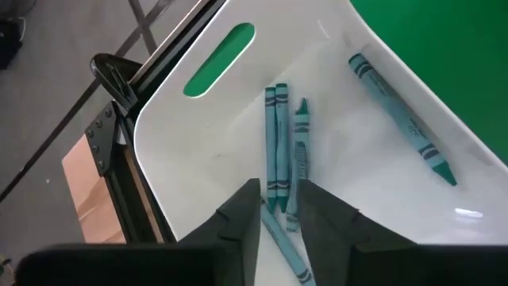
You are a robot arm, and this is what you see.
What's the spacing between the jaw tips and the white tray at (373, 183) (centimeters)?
Roughly 8.4 cm

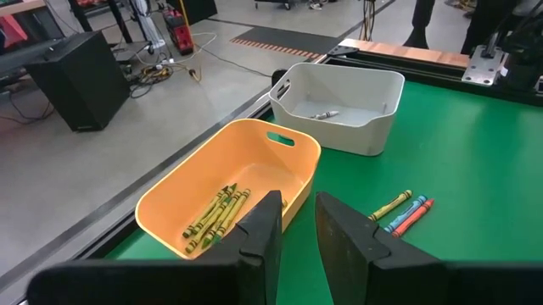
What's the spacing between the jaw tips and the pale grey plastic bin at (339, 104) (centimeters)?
Roughly 45.0 cm

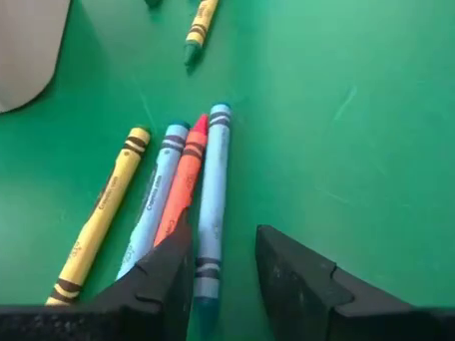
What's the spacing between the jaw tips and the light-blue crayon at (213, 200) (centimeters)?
Roughly 1.4 cm

